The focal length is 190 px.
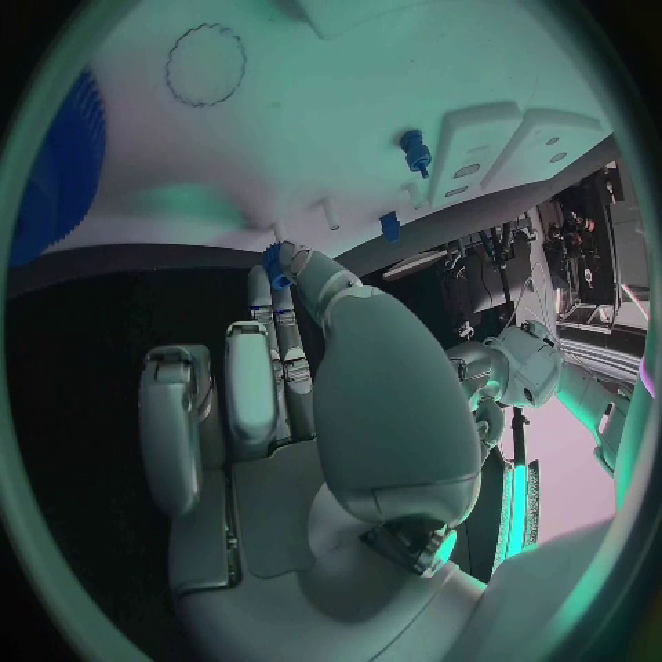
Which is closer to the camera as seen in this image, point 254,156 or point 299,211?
point 254,156

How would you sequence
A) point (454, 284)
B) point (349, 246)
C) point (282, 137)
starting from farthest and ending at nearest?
point (454, 284) > point (349, 246) > point (282, 137)

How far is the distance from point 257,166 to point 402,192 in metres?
0.125

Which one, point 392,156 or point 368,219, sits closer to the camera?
point 392,156

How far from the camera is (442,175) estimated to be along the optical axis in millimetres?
105

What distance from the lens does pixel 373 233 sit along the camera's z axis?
0.742ft

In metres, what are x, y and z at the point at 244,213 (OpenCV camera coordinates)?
(-0.050, -0.058, 0.098)

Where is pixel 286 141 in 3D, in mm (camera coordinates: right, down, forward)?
(-17, -65, 63)

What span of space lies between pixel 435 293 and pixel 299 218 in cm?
258.0

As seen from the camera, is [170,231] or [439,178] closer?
[170,231]

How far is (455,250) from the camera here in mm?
1096

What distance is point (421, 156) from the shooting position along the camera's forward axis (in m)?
0.074

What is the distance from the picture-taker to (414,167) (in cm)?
8.0

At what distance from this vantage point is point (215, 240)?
11.0 centimetres

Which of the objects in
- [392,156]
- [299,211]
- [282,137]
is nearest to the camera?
[282,137]

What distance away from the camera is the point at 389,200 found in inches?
5.82

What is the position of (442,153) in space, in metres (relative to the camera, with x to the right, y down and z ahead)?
(0.074, -0.091, 0.084)

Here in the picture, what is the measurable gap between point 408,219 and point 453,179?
0.100m

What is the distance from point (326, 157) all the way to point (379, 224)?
14.1cm

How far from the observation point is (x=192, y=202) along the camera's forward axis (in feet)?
0.223

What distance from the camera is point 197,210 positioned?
7.5cm

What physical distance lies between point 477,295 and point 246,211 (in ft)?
5.295

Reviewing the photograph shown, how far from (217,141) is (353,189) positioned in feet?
0.311
